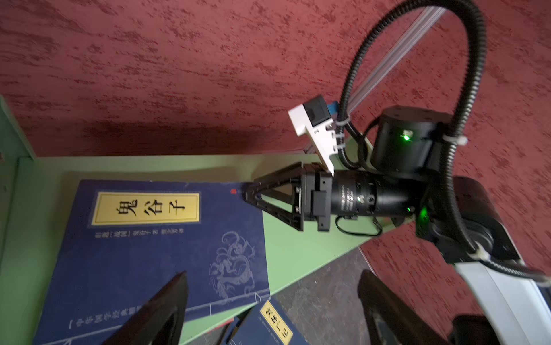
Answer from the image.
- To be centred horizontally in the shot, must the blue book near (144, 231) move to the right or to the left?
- right
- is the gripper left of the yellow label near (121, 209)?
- no
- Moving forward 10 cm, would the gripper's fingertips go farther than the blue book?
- yes
